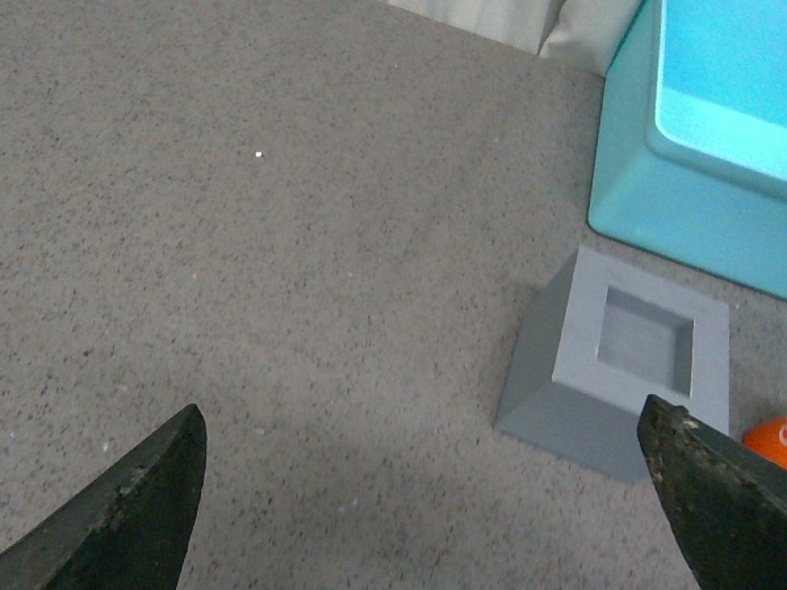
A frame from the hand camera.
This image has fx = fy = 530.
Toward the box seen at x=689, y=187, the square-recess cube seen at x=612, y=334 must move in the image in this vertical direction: up.
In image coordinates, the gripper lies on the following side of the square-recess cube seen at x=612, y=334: left.
